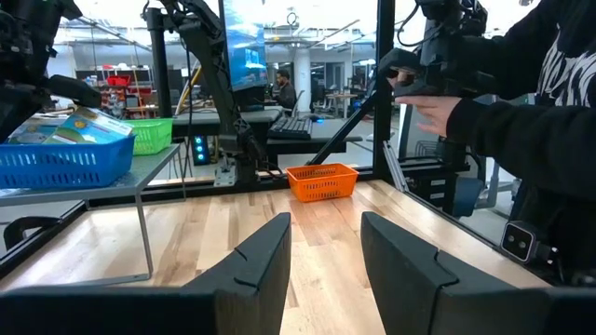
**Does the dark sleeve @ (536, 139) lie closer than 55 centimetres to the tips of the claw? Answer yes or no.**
Yes

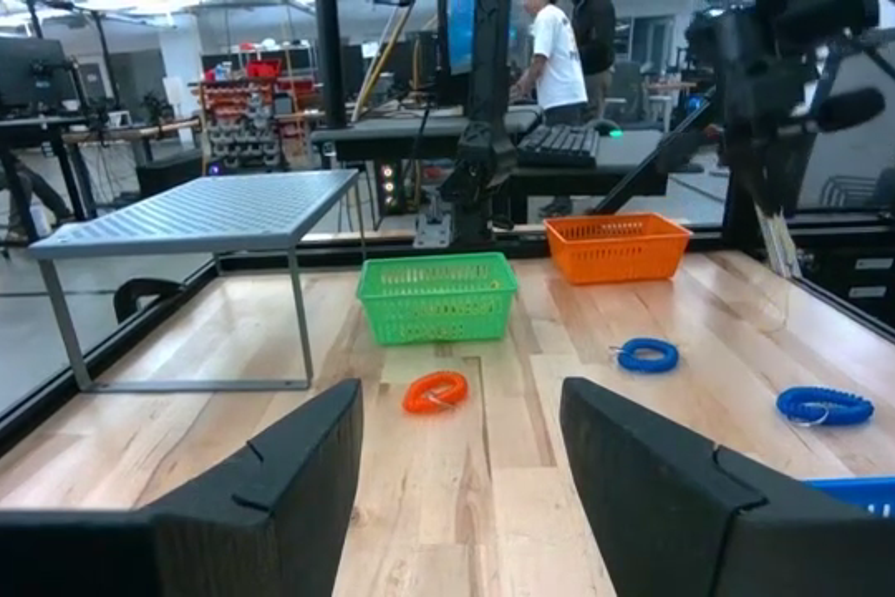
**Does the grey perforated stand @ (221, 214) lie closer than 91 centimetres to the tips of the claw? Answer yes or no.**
Yes

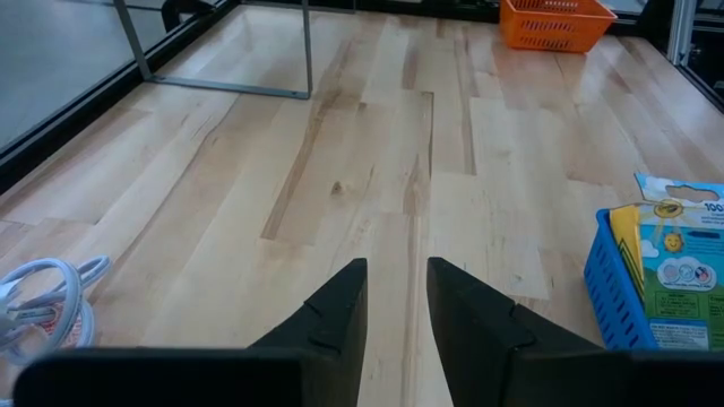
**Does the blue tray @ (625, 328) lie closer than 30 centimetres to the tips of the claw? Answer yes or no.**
Yes

